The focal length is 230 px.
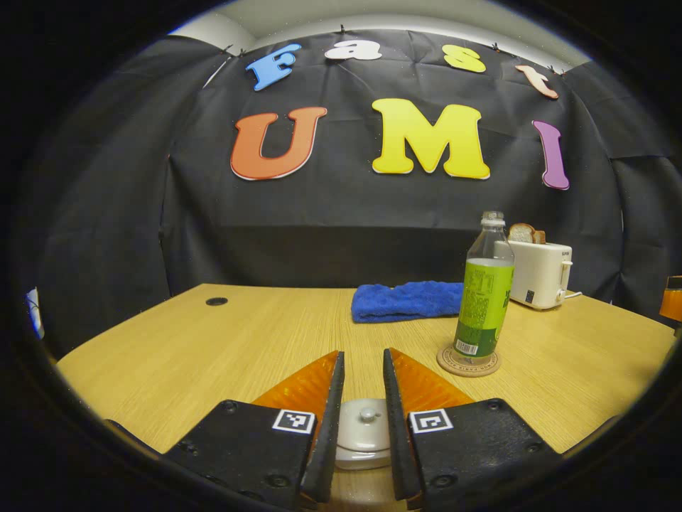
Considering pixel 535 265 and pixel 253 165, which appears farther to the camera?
pixel 253 165

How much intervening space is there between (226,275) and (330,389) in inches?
25.76

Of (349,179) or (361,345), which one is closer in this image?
(361,345)

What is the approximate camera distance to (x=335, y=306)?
46.3 centimetres

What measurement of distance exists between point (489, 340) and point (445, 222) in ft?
1.387

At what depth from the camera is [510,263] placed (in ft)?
0.628

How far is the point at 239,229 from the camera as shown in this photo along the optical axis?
1.982 feet

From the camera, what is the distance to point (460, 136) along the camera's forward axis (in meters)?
0.520

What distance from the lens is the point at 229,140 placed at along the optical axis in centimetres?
60.7

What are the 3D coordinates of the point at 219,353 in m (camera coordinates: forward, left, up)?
(0.254, 0.172, -0.148)

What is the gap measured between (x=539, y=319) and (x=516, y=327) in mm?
79

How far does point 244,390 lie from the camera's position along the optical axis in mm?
187

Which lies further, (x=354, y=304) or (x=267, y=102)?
(x=267, y=102)

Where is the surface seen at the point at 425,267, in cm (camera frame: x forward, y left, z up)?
(58.1, -22.8, -3.3)

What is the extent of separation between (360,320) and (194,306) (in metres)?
0.361

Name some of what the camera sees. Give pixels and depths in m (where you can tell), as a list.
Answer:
- water bottle (484, 296)
- round coaster (468, 363): 0.217 m
- wooden table (192, 340): 0.272 m
- pale teapot (363, 437)

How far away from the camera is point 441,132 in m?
0.528

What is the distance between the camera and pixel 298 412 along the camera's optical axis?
64mm
